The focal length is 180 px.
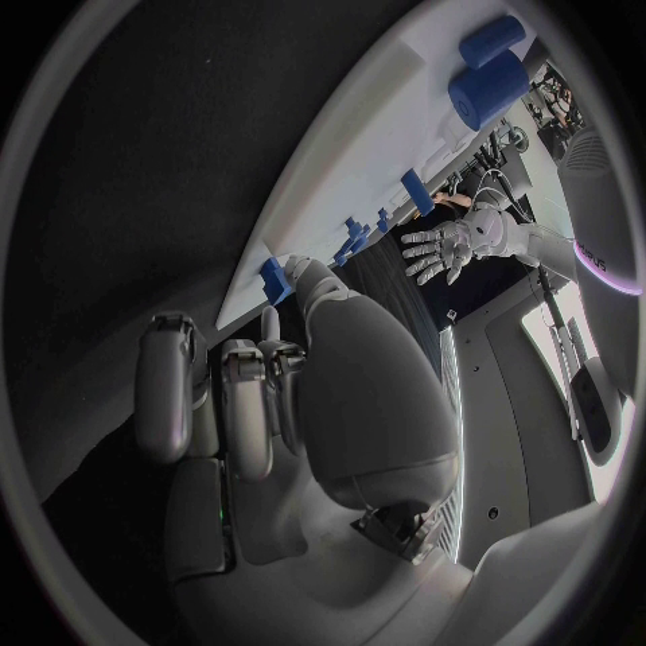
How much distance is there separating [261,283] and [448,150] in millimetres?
286

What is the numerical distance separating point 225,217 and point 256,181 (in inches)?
0.80

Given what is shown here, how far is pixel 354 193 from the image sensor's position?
0.335 feet

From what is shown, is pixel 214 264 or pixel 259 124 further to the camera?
pixel 214 264

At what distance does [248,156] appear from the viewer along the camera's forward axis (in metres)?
0.06

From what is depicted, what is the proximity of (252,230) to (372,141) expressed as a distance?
75 millimetres

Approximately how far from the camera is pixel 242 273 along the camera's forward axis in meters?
0.12

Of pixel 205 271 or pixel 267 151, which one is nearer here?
pixel 267 151

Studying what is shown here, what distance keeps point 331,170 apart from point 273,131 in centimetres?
2.7

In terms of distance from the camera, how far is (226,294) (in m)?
0.14

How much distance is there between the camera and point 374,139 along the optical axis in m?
0.06

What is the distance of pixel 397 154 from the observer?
9.0 centimetres

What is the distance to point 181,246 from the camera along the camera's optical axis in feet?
0.22

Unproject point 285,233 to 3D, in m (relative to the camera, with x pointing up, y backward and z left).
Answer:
(0.038, -0.091, 0.016)

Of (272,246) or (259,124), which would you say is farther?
(272,246)

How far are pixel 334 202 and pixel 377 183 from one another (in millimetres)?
46

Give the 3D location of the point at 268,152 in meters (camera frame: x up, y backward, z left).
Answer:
(0.057, -0.062, 0.020)

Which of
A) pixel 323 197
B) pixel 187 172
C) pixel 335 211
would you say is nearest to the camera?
pixel 187 172

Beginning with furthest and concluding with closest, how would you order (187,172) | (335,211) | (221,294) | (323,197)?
(221,294) > (335,211) > (323,197) > (187,172)

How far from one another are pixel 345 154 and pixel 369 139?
1.3cm

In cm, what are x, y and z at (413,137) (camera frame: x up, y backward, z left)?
(9.4, -8.3, -6.2)

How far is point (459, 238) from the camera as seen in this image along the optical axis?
0.37m

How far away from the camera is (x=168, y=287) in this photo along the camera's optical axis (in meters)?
0.08
